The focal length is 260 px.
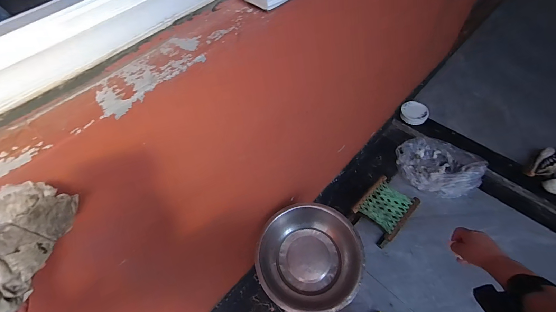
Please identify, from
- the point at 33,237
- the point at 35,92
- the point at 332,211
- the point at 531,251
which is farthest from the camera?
the point at 531,251

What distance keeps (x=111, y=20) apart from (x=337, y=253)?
2.948 feet

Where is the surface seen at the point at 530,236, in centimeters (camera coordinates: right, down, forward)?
(123.7, 39.6, 127.5)

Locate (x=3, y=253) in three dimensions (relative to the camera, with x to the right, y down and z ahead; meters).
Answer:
(-0.224, 0.080, 0.212)

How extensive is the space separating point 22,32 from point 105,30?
0.10 m

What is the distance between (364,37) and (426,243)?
1113mm

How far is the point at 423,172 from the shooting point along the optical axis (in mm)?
1501

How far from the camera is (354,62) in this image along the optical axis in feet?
4.84

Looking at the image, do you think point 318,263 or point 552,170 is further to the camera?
point 552,170

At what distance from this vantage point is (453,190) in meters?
1.37

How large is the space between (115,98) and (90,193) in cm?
14.8

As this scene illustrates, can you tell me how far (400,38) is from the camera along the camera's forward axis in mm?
1304

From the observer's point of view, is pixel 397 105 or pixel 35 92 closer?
pixel 35 92

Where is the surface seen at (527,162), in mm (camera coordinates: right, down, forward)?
(1301, 32, 1353)

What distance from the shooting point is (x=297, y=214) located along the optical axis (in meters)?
0.94

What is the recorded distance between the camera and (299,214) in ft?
3.08

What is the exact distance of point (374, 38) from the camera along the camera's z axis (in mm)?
1350

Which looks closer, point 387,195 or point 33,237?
point 33,237

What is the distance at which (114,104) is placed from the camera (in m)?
0.36

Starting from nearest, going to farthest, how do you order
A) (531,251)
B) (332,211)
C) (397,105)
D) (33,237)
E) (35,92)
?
(33,237) → (35,92) → (332,211) → (531,251) → (397,105)

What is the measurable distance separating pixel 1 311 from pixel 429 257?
149.5cm

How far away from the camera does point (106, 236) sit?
0.48 metres

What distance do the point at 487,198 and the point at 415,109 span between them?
0.65 m
